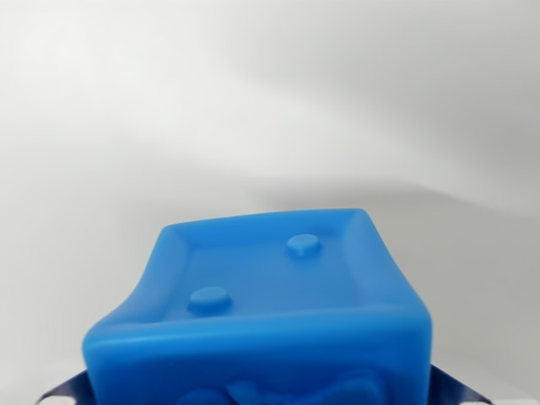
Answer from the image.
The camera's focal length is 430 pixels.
The camera is separated from the spot at (x=267, y=61) by 141 mm.
The camera is separated from the spot at (x=158, y=178) by 152 mm.
The camera is separated from the spot at (x=402, y=12) by 137 mm.
The camera is separated from the spot at (x=202, y=65) by 142 mm.
The camera is separated from the spot at (x=72, y=309) by 166 mm.
